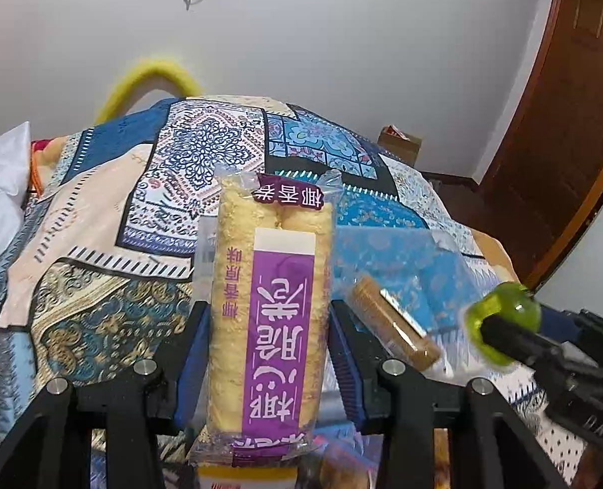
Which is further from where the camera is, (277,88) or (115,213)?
(277,88)

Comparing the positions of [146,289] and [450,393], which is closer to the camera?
[450,393]

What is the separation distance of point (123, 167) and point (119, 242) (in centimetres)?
13.3

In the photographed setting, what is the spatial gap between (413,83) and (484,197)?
1.081 meters

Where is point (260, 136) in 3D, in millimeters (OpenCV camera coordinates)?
(-61, -164, 443)

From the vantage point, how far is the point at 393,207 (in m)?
0.442

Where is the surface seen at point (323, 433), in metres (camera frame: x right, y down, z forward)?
(0.020, 0.146, 0.206)

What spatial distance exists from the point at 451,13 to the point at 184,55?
131.9 centimetres

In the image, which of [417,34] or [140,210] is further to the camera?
[417,34]

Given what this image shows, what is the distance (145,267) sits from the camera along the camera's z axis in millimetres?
286

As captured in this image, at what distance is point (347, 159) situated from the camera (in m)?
0.494

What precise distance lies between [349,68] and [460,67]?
707 mm

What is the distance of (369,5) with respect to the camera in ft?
3.325

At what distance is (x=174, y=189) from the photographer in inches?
13.43

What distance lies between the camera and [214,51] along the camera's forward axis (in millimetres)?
1011

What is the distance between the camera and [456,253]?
40.3cm

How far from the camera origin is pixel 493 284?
0.381 meters

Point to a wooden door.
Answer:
(571, 133)

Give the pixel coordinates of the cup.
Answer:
[521, 307]

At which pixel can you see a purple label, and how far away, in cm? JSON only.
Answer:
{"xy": [271, 308], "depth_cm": 10.4}
